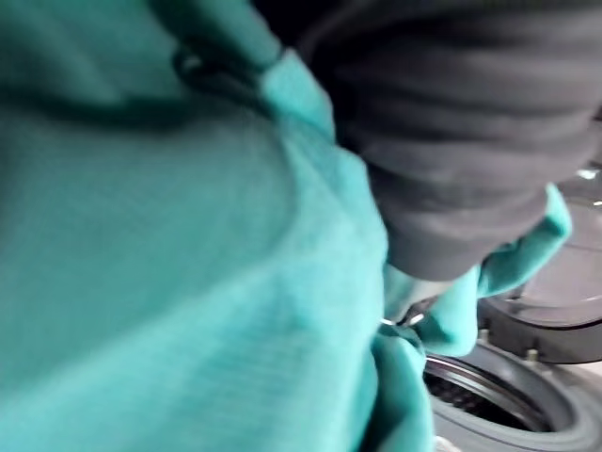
Out of the spot at column 293, row 211 and the spot at column 543, row 207, which one is the farther away?
the spot at column 543, row 207

Has the spot at column 46, row 124 got more than 2.3 centimeters of space between it and the camera? Write 1 for yes and 0 for no.
1

Give the depth of the spot at column 292, row 193 relative to the camera. Answer in centimetres.
approx. 5 centimeters

how far away is the spot at column 31, row 50 from the camera in this shot
Answer in centimetres.
approx. 4 centimeters

Could you check if the spot at column 315, row 193 is closer to the camera than 2.1 centimeters? Write 1 for yes and 0 for no.
0

need distance the spot at column 543, row 207 to the spot at column 315, row 193
Answer in centimetres.
approx. 9 centimeters

